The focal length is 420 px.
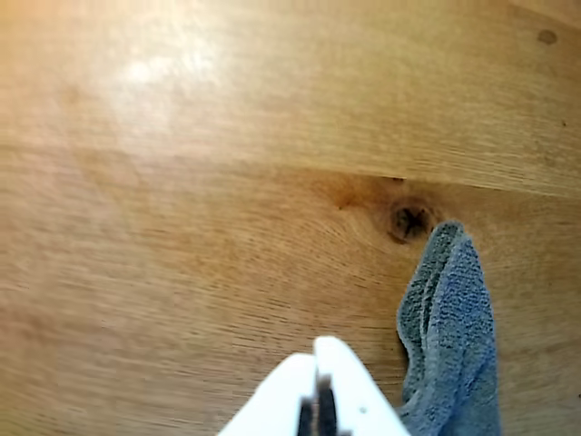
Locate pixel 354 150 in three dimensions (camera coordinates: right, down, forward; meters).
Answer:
(0.026, -0.020, 0.144)

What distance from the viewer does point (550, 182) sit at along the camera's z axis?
0.145 meters

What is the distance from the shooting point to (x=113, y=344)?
0.124m

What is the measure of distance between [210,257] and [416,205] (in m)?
0.073

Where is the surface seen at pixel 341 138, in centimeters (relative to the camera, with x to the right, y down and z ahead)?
(2.1, -2.4, 14.5)

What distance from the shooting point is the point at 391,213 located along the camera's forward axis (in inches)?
5.47

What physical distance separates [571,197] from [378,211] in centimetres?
9.4

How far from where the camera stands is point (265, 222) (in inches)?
5.37

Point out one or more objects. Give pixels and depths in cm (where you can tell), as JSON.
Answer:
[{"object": "knot", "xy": [408, 221], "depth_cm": 13.9}, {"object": "towel", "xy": [454, 337]}]

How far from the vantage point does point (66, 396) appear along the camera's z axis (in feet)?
0.388

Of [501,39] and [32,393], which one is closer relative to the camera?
[32,393]

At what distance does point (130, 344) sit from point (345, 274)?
76 millimetres

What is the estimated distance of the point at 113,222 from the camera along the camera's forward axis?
13.3 cm

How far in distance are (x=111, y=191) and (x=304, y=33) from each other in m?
0.096

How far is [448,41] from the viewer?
0.159 metres

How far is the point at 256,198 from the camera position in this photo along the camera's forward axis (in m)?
0.138
